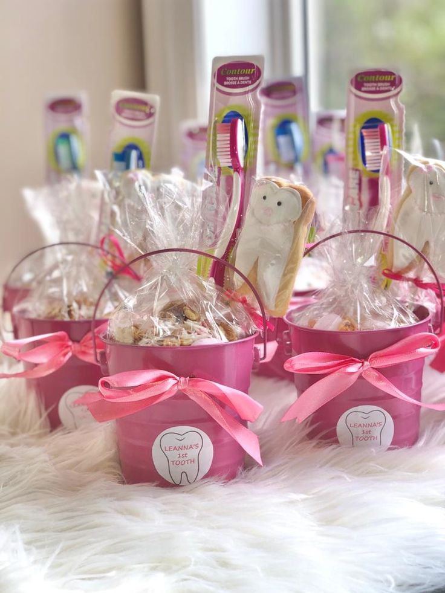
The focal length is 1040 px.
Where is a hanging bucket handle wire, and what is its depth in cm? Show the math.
Position in the image: (196, 253)
Edge pixels: (108, 280), (259, 295)
Size in pixels = sqrt((259 - 108)**2 + (295 - 280)**2) = 152 px
Physical size ~ 10.9 cm
Depth = focal length * physical size / size in pixels = 1040 * 10.9 / 152 = 74.6 cm
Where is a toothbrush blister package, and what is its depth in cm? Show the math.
Position in the image: (230, 148)
Edge pixels: (219, 284), (239, 57)
Size in pixels = sqrt((239 - 219)**2 + (284 - 57)**2) = 228 px
Physical size ~ 17.8 cm
Depth = focal length * physical size / size in pixels = 1040 * 17.8 / 228 = 81.2 cm
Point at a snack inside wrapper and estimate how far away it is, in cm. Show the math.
Position in the image: (173, 271)
Edge pixels: (147, 171), (189, 344)
Size in pixels = sqrt((189 - 147)**2 + (344 - 171)**2) = 178 px
Physical size ~ 13.4 cm
Depth = focal length * physical size / size in pixels = 1040 * 13.4 / 178 = 78.3 cm
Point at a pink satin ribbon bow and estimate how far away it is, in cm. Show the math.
Position in the image: (164, 388)
Edge pixels: (84, 393), (258, 415)
Size in pixels = sqrt((258 - 84)**2 + (415 - 393)**2) = 175 px
Physical size ~ 12.4 cm
Depth = focal length * physical size / size in pixels = 1040 * 12.4 / 175 = 73.7 cm
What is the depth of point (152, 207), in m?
0.788
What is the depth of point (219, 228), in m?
0.799
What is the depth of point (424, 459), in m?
0.769
